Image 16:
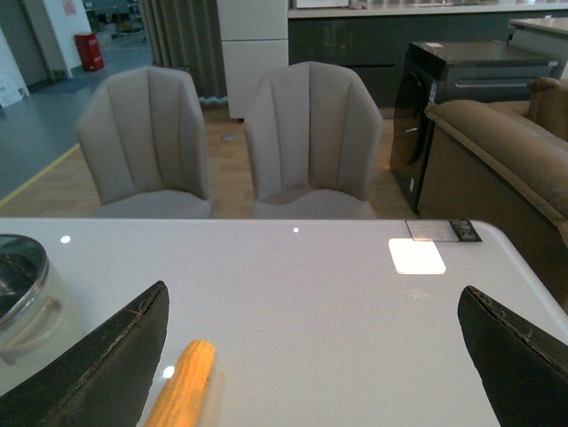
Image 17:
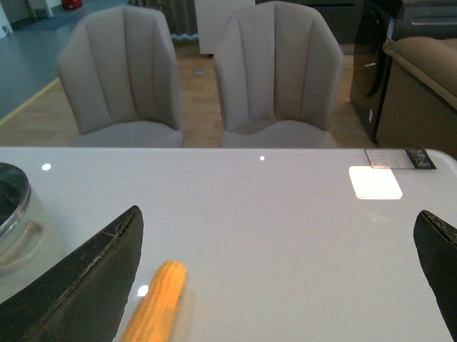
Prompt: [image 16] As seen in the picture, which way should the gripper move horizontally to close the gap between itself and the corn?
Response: left

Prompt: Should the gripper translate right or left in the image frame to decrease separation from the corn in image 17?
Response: left

